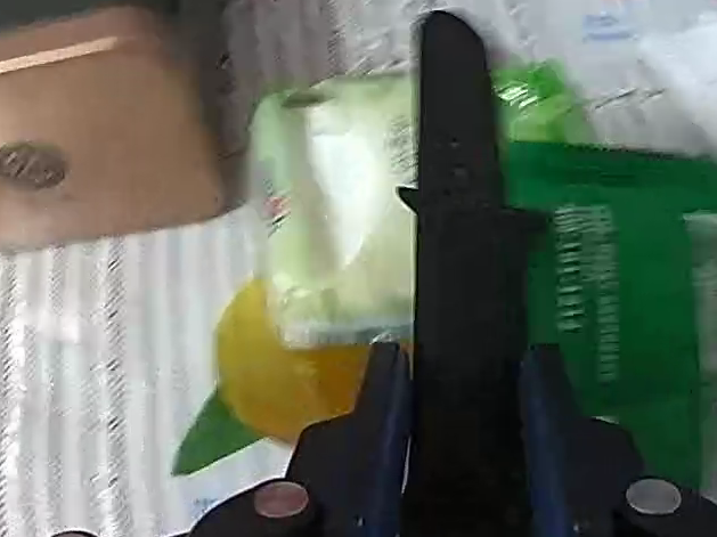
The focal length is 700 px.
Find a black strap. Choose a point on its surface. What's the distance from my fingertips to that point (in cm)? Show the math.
Where the fingertips would meet: pixel (460, 369), depth ≈ 13.1 cm
Black strap: pixel (463, 262), depth ≈ 12.5 cm
Forward = object depth − fingertip depth = 12.5 − 13.1 = -0.6 cm
Right of the fingertips ≈ 0.1 cm
Down from the fingertips ≈ -2.1 cm
Total distance = √(forward² + right² + down²) = √((-0.6)² + 0.1² + (-2.1)²) = 2.2 cm
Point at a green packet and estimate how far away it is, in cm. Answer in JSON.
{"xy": [622, 308], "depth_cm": 13.3}
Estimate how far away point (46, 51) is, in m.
0.112
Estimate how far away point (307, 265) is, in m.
0.138
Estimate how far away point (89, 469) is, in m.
0.128
